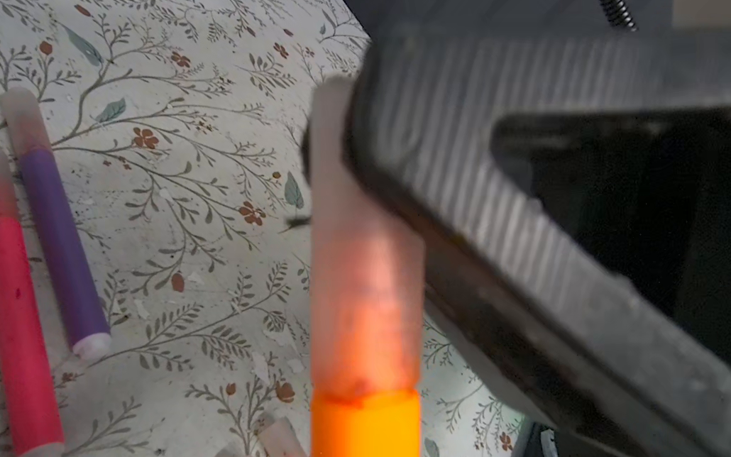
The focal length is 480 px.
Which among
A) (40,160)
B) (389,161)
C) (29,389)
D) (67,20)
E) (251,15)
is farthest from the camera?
(251,15)

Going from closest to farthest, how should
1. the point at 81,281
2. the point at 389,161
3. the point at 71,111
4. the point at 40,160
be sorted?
the point at 389,161 < the point at 81,281 < the point at 40,160 < the point at 71,111

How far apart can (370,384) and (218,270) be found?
0.756ft

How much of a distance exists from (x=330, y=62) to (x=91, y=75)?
0.901 feet

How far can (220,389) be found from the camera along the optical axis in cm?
23.2

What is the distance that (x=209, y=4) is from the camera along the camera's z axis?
0.423 metres

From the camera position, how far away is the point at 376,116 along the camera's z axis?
0.051 m

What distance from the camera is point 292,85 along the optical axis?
17.47 inches

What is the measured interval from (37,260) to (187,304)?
6.9 cm

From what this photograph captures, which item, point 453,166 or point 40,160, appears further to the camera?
point 40,160

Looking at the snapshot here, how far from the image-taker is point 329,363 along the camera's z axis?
60 millimetres

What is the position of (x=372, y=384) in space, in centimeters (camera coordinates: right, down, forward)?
(0.1, 1.9, 5.9)

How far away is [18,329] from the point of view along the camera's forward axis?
0.584ft

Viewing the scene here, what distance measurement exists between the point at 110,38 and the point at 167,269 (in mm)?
163

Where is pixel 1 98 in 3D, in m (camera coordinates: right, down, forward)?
(-0.182, -0.059, 0.242)

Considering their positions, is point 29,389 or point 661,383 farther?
point 29,389

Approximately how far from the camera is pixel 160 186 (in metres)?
0.280

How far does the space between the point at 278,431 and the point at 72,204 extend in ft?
0.481

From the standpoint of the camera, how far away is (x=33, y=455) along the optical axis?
0.160 meters

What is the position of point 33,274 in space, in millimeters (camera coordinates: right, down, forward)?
(-146, 19, 206)

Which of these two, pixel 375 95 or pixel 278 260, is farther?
pixel 278 260

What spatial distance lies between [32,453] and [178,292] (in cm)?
10.0

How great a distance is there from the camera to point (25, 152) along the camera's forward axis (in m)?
0.224
